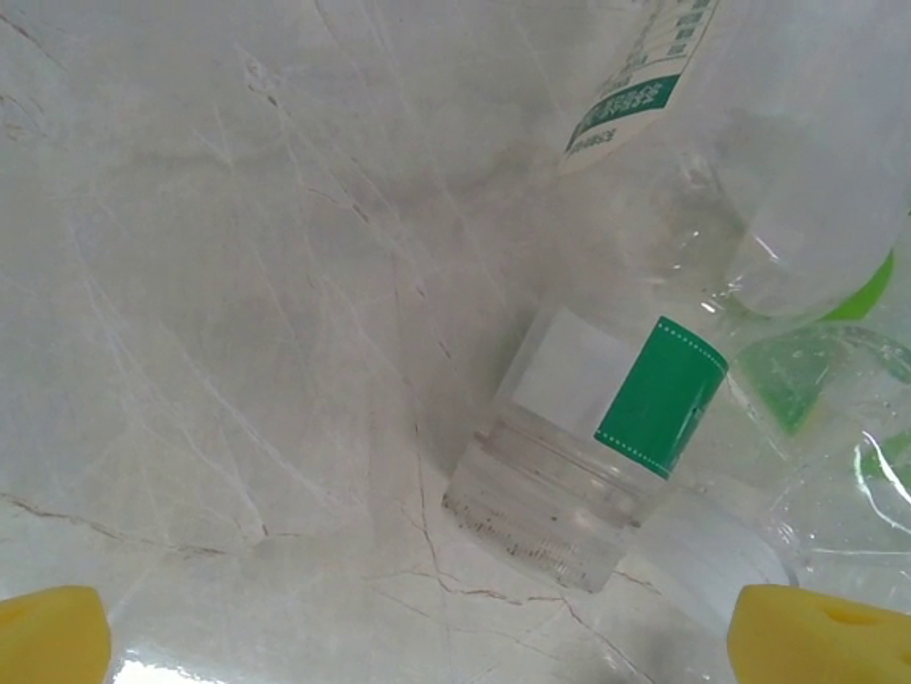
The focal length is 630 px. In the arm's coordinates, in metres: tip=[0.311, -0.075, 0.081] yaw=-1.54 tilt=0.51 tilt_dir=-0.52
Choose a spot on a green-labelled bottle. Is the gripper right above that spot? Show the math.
Green-labelled bottle: at (597, 461)
Spot straight below the gripper: (344, 519)
Gap right in the image: about 0.041 m
Gap up in the image: about 0.020 m
Image right, in the arm's axes = (cos(yaw), sin(yaw)) = (cos(-1.54), sin(-1.54)) = (0.031, -1.000)
Image up, in the arm's axes = (-sin(yaw), cos(yaw)) = (1.000, 0.031)
Move = gap right * image right + gap up * image up = 0.041 * (0.031, -1.000) + 0.020 * (1.000, 0.031) = (0.021, -0.040) m
New position = tip + move = (0.311, -0.075) + (0.021, -0.040) = (0.332, -0.115) m
Length of the move = sqrt(0.021^2 + (-0.040)^2) = 0.045 m
Lined up (within 0.02 m)? 0.045 >= 0.02, so no
